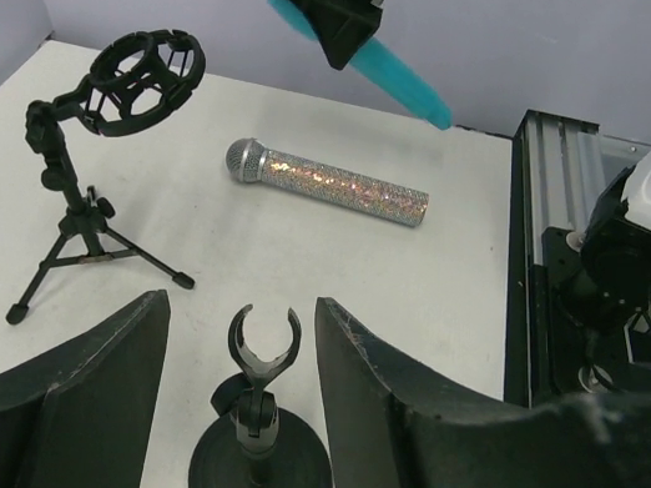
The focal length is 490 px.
Pushing the small black tripod stand located at (117,87) from its right side in the image, would it travel toward the edge or the middle of the photo? Return JSON.
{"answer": "the edge"}
In a sideways sweep starting at the far right edge of the camera view, does the gripper line up with the teal microphone located at (373,61) before or after its current spot? Return JSON.
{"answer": "before"}
Which way should I slide the crop box to centre the small black tripod stand located at (117,87), right or left? Return JSON.
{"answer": "left"}
